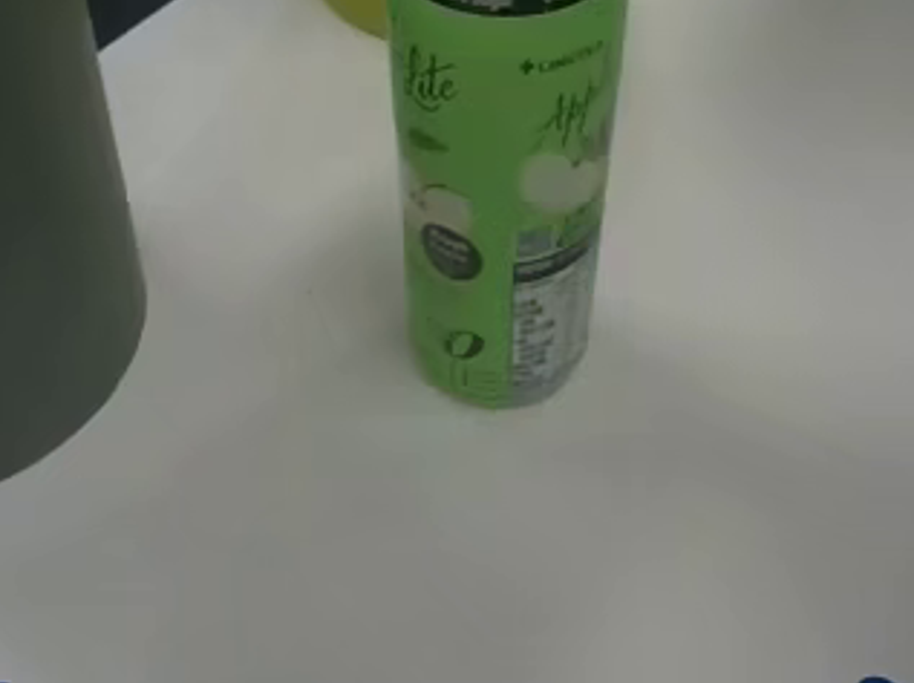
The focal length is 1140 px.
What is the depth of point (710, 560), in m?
0.364
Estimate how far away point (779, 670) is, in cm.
34.2
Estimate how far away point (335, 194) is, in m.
0.465
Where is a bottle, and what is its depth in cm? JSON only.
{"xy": [506, 24], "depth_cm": 27.1}
